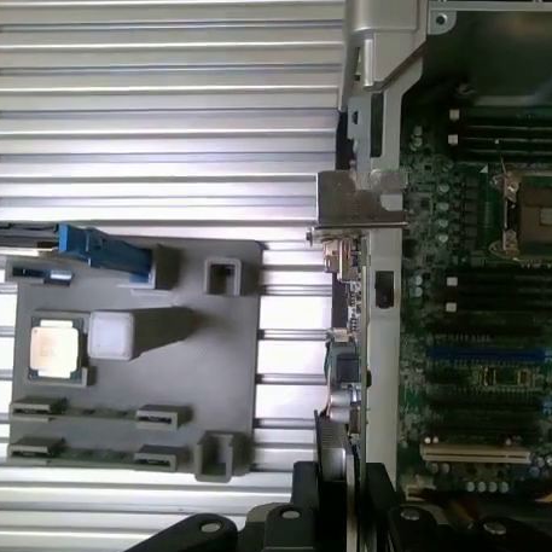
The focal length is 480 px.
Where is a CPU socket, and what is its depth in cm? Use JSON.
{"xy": [551, 207], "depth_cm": 39.0}
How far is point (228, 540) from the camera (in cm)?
8.8
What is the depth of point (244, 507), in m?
0.42
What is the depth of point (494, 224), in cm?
39.1
